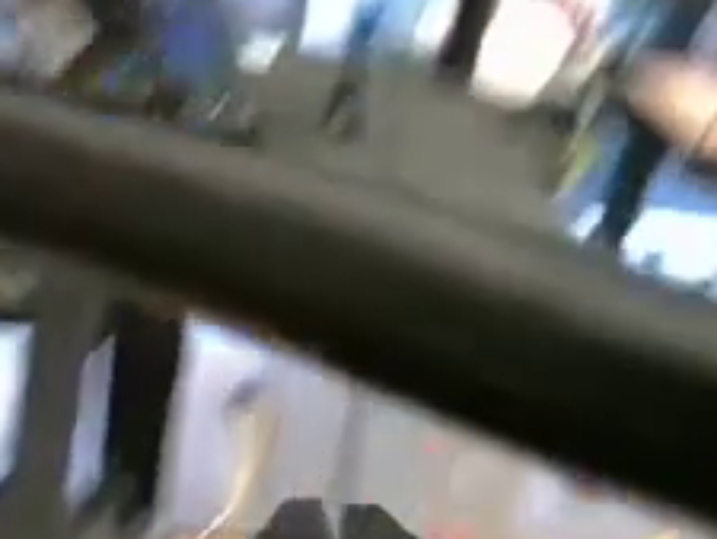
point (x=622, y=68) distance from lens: 243.1 centimeters
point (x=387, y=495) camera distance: 220.5 centimeters
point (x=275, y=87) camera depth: 113.5 centimeters
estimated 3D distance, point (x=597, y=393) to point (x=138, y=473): 81.8 centimeters
